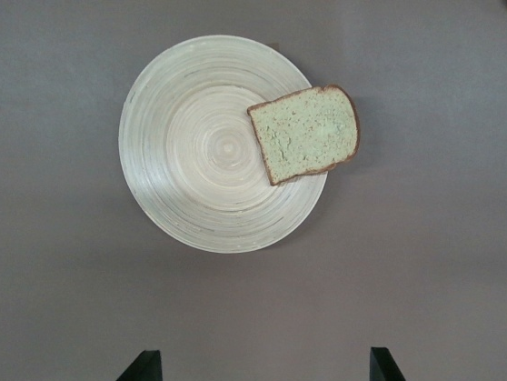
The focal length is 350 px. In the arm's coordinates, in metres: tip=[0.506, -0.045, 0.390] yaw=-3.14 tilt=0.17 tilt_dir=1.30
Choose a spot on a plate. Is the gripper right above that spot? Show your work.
Plate: pixel (191, 159)
Going straight down, the gripper lands at: (294, 201)
Gap right in the picture ≈ -0.155 m
Gap up in the picture ≈ 0.062 m
Picture right, in the arm's axes = (cos(yaw), sin(yaw)) = (cos(-3.14), sin(-3.14)) = (-1.000, -0.002)
Picture up, in the arm's axes = (-sin(yaw), cos(yaw)) = (0.002, -1.000)
Move = gap right * picture right + gap up * picture up = -0.155 * (-1.000, -0.002) + 0.062 * (0.002, -1.000) = (0.155, -0.062) m
Goal = tip + move = (0.506, -0.045) + (0.155, -0.062) = (0.661, -0.107) m
Distance to move = sqrt(0.155^2 + (-0.062)^2) = 0.167 m
Lined up (within 0.02 m)? 0.167 >= 0.02, so no
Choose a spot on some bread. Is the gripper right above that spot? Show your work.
Bread: pixel (306, 129)
Going straight down, the gripper lands at: (294, 201)
Gap right in the picture ≈ 0.018 m
Gap up in the picture ≈ 0.103 m
Picture right, in the arm's axes = (cos(yaw), sin(yaw)) = (cos(-3.14), sin(-3.14)) = (-1.000, -0.002)
Picture up, in the arm's axes = (-sin(yaw), cos(yaw)) = (0.002, -1.000)
Move = gap right * picture right + gap up * picture up = 0.018 * (-1.000, -0.002) + 0.103 * (0.002, -1.000) = (-0.018, -0.103) m
Goal = tip + move = (0.506, -0.045) + (-0.018, -0.103) = (0.488, -0.148) m
Distance to move = sqrt((-0.018)^2 + (-0.103)^2) = 0.105 m
Lined up (within 0.02 m)? 0.105 >= 0.02, so no
